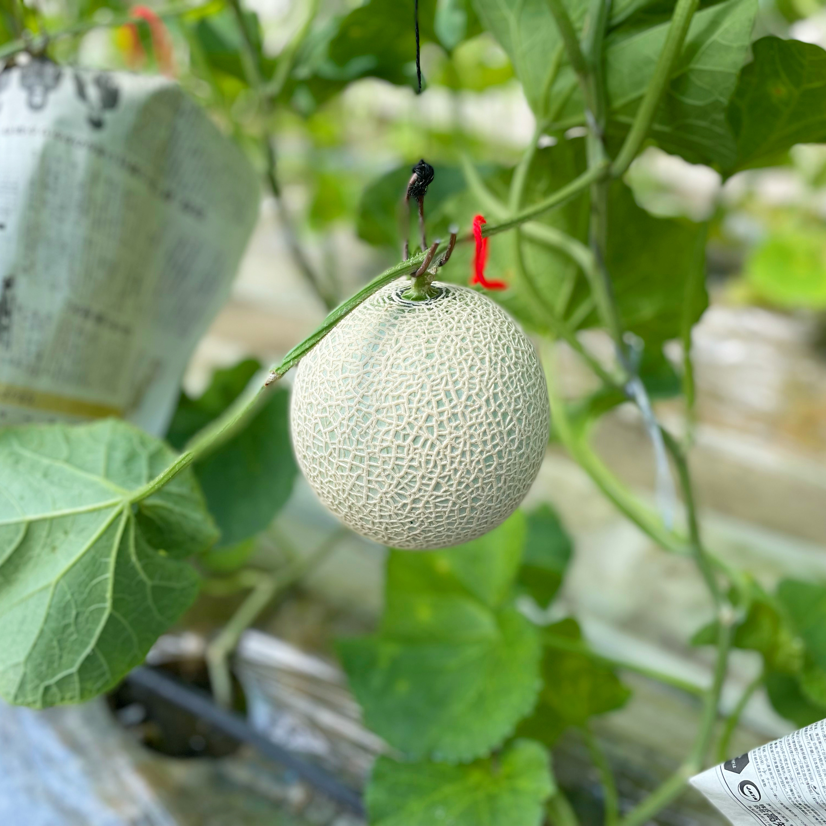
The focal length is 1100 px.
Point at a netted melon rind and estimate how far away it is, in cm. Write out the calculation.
Position in the image: (422, 418)
Endpoints: (363, 534), (484, 297)
Apparent size = √((484 − 363)² + (534 − 297)²) = 266 px
True size ≈ 12.3 cm
Distance = focal length × true size ÷ apparent size = 1100 × 12.3 ÷ 266 = 50.9 cm
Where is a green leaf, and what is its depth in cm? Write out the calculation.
Position in the image: (448, 650)
Endpoints: (415, 757), (517, 511)
Apparent size = √((517 − 415)² + (757 − 511)²) = 266 px
True size ≈ 18.4 cm
Distance = focal length × true size ÷ apparent size = 1100 × 18.4 ÷ 266 = 76.1 cm
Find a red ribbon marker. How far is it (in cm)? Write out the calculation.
Position in the image: (482, 259)
Endpoints: (475, 215), (487, 289)
Apparent size = √((487 − 475)² + (289 − 215)²) = 75 px
True size ≈ 3.7 cm
Distance = focal length × true size ÷ apparent size = 1100 × 3.7 ÷ 75 = 54.3 cm
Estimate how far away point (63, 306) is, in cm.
68.9
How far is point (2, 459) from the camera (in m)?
0.620
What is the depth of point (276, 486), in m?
0.800
